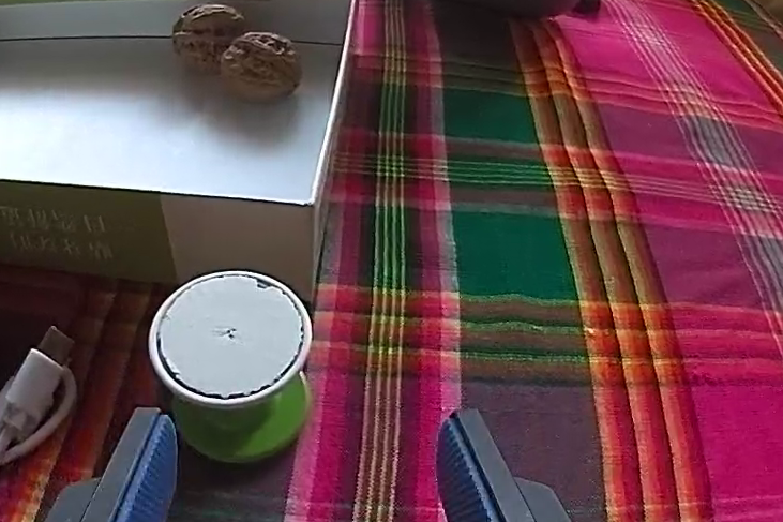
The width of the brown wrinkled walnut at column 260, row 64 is 2.9 centimeters.
